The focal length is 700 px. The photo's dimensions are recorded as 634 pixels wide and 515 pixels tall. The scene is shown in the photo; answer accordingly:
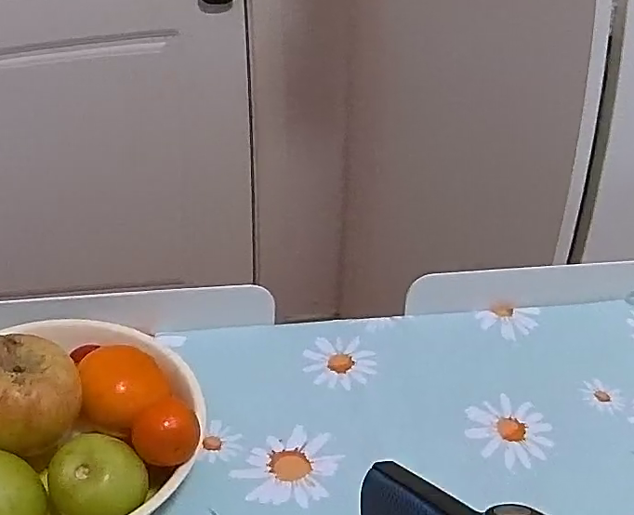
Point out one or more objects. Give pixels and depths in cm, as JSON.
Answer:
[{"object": "shallow cream-white ceramic bowl", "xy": [181, 476], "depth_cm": 35.3}, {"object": "small orange tangerine", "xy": [166, 430], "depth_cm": 35.0}, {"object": "large orange", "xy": [121, 385], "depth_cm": 38.9}, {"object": "large russet yellow-brown apple", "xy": [16, 380], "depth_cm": 33.6}]

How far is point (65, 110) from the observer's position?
1.254m

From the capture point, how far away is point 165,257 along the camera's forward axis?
4.823 feet

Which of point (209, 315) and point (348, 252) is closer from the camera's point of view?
point (209, 315)

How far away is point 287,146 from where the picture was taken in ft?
4.576

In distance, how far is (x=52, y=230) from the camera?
1.380 meters

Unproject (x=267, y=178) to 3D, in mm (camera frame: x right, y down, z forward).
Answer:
(-100, -161, 1424)

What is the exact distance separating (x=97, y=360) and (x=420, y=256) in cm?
70.9

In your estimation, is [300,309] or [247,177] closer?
[247,177]

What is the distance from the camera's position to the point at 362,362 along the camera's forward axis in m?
0.498

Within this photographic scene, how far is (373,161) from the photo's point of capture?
1254 mm

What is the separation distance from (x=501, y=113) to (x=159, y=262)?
939 mm

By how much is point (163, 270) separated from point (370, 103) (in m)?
0.596

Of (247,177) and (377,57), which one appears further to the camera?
(247,177)

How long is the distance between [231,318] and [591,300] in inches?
12.38

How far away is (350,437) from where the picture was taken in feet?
1.428

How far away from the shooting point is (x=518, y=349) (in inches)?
20.47

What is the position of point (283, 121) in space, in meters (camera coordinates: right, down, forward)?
(-0.061, -0.269, 1.361)
